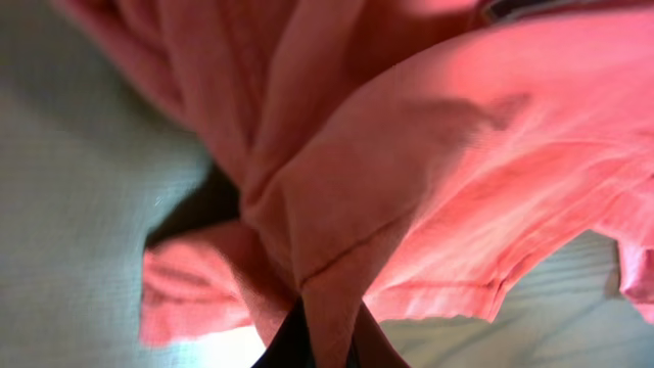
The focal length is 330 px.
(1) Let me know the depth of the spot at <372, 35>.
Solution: Roughly 4.6 inches from the viewpoint.
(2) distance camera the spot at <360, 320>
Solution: Roughly 2.8 inches.
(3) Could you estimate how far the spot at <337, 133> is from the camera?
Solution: Approximately 4.6 inches.
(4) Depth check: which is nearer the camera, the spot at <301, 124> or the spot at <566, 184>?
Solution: The nearer one is the spot at <301, 124>.
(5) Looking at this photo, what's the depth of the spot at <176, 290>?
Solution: 4.9 inches or so.
